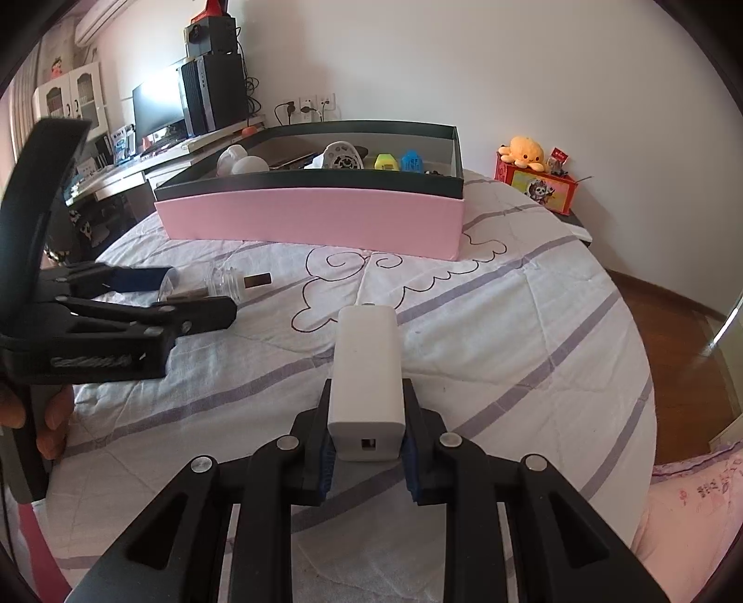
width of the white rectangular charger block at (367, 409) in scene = 2.2cm
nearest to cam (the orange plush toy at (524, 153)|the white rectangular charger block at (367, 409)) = the white rectangular charger block
